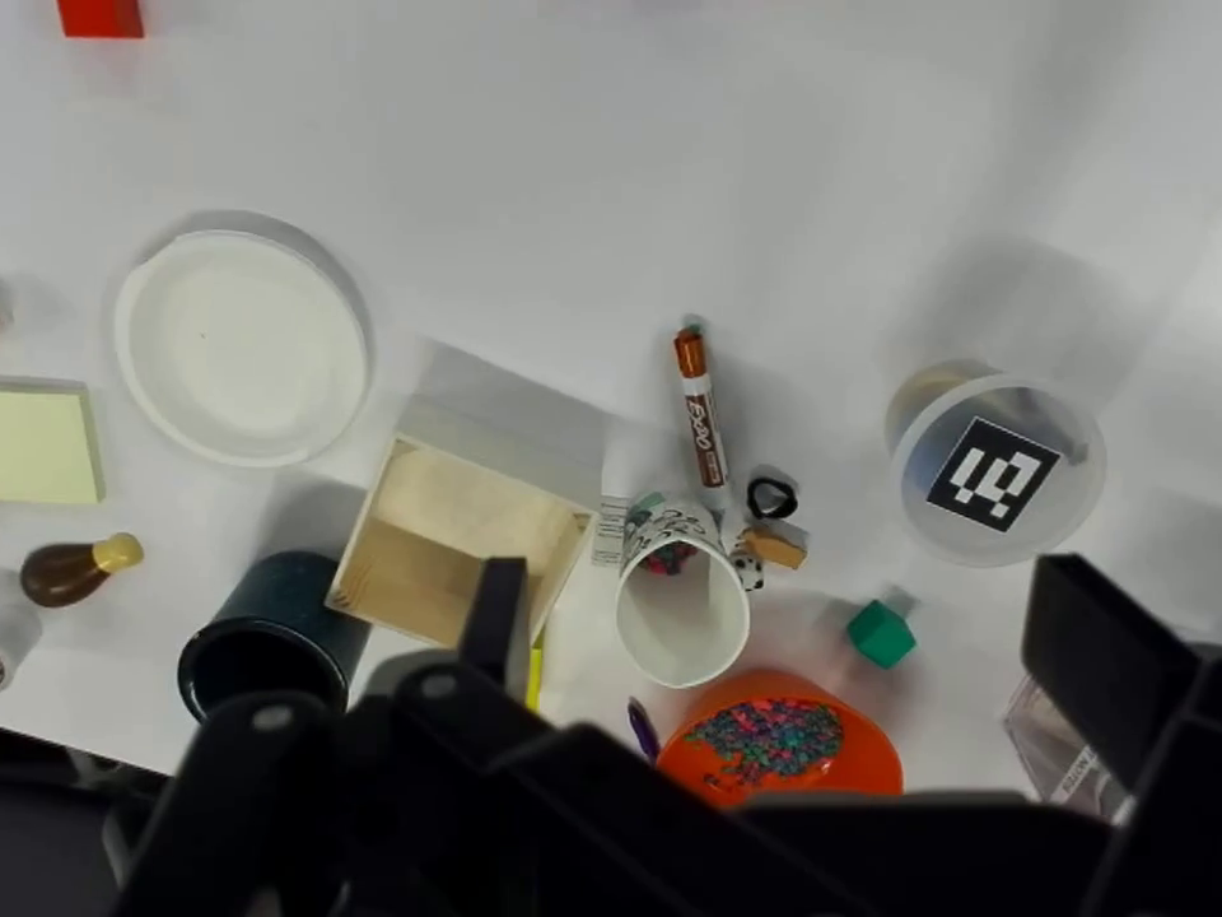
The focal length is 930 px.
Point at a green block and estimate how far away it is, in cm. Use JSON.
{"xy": [881, 634], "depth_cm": 64.1}
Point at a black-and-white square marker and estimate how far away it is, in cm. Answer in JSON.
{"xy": [993, 473], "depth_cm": 53.2}
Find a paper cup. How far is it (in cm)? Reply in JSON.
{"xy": [682, 606], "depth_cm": 60.9}
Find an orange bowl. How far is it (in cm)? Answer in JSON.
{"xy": [773, 736], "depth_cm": 70.7}
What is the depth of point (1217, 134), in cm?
52.8
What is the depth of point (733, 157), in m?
0.537
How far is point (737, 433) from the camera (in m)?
0.611
